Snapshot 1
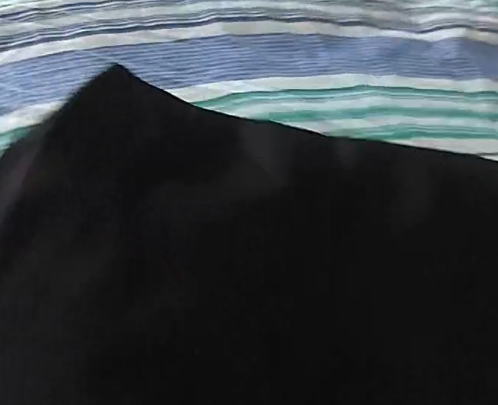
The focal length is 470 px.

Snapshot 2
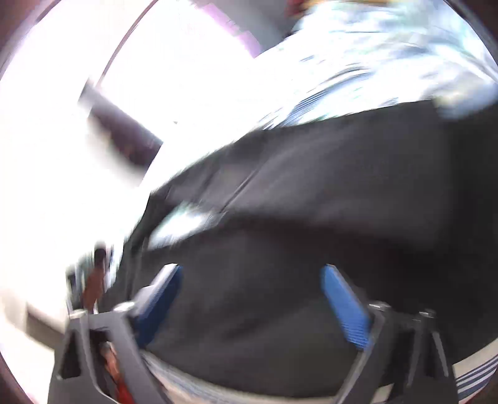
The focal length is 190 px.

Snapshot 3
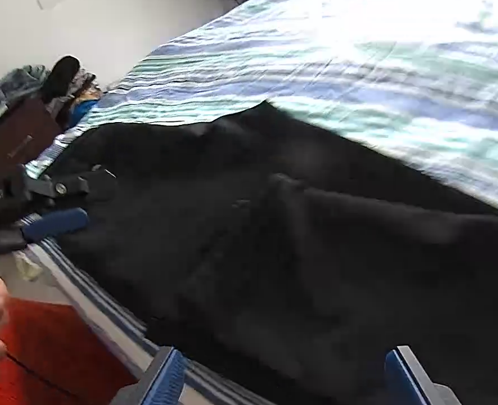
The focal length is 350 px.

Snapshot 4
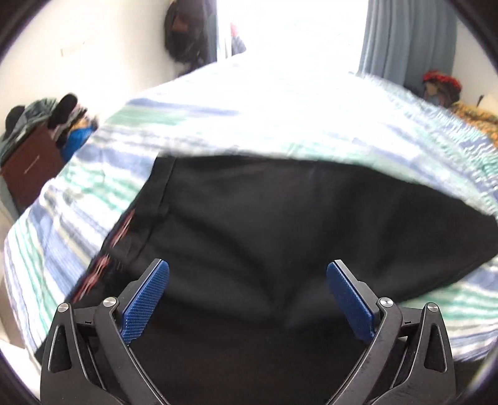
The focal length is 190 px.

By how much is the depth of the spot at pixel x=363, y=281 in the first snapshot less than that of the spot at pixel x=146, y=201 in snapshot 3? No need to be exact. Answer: 7 inches
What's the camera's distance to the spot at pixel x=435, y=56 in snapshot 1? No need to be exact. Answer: approx. 13 inches
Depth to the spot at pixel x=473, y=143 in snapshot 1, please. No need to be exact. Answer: approx. 10 inches
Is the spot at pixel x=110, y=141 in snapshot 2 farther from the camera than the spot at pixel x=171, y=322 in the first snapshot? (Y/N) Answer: Y
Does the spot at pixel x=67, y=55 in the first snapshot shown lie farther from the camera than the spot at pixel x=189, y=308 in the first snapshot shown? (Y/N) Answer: Y
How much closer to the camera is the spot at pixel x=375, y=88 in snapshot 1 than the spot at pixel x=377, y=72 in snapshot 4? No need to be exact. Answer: 38 inches
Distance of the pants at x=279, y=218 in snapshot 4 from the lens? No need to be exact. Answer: approx. 7 inches
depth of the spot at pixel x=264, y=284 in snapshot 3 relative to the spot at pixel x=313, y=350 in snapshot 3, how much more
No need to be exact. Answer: approx. 2 inches
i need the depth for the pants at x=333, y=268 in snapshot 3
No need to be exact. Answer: approx. 9 inches
